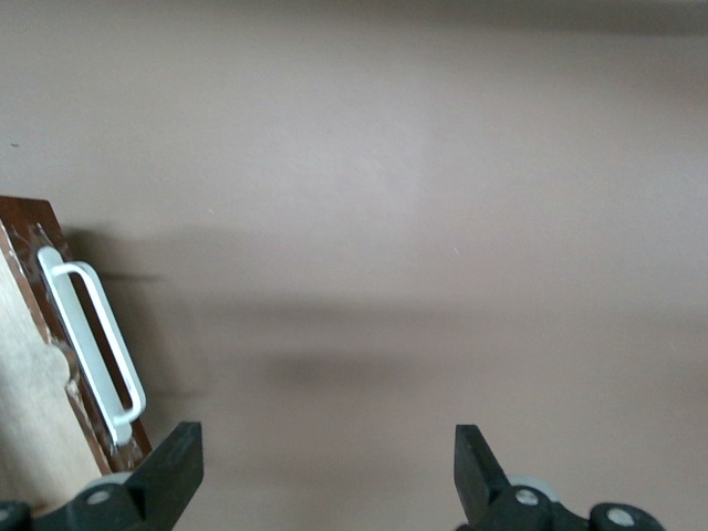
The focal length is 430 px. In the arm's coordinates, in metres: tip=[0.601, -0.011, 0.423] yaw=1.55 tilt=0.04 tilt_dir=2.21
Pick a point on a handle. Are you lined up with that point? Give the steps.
Handle: pixel (94, 337)
Where the gripper would land: (336, 265)
Error right in the image ≈ -0.247 m
Error up in the image ≈ -0.050 m
Image right, in the arm's axes = (cos(yaw), sin(yaw)) = (cos(1.55), sin(1.55)) = (0.021, 1.000)
Image up, in the arm's axes = (-sin(yaw), cos(yaw)) = (-1.000, 0.021)
Move = error right × image right + error up × image up = -0.247 × (0.021, 1.000) + (-0.050) × (-1.000, 0.021) = (0.045, -0.248) m
New position = tip + move = (0.601, -0.011) + (0.045, -0.248) = (0.646, -0.259) m
Distance to move = √(0.045² + (-0.248)²) = 0.252 m
Lined up (within 0.02 m)? 0.252 ≥ 0.02, so no
